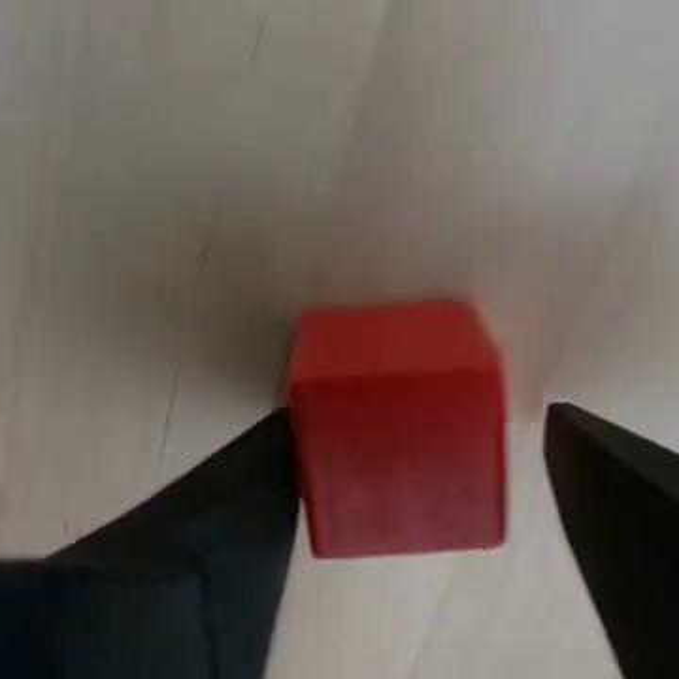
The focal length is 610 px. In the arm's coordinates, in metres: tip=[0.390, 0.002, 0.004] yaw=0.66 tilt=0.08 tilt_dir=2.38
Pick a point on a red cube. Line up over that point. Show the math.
Red cube: pixel (393, 453)
Where the gripper would land: (421, 443)
Error right in the image ≈ -0.006 m
Error up in the image ≈ 0.010 m
Image right, in the arm's axes = (cos(yaw), sin(yaw)) = (cos(0.66), sin(0.66)) = (0.790, 0.613)
Image up, in the arm's axes = (-sin(yaw), cos(yaw)) = (-0.613, 0.790)
Move = error right × image right + error up × image up = -0.006 × (0.790, 0.613) + 0.010 × (-0.613, 0.790) = (-0.011, 0.004) m
Goal = tip + move = (0.390, 0.002) + (-0.011, 0.004) = (0.379, 0.006) m
Length of the move = √((-0.011)² + 0.004²) = 0.012 m
Lined up before moving (within 0.02 m)? 0.012 < 0.02, so yes
